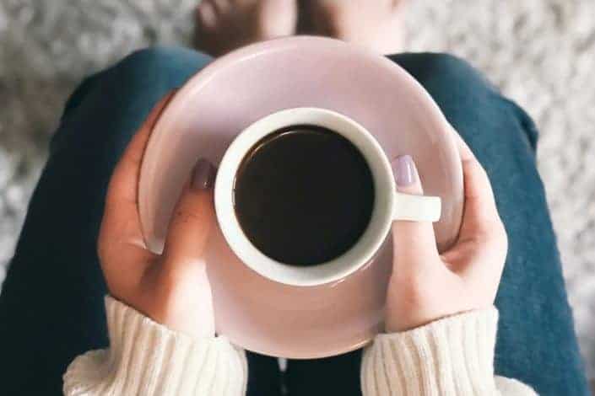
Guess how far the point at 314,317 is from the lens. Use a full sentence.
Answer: The point at 314,317 sits 21.7in from the camera.
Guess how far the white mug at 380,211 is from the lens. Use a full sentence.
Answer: The white mug at 380,211 sits 20.3in from the camera.
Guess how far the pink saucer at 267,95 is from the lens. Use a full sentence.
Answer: The pink saucer at 267,95 sits 21.5in from the camera.
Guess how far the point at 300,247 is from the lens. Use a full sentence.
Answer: The point at 300,247 sits 21.2in from the camera.
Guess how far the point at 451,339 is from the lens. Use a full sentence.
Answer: The point at 451,339 sits 20.9in from the camera.
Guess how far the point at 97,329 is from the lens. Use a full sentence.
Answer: The point at 97,329 sits 25.0in from the camera.
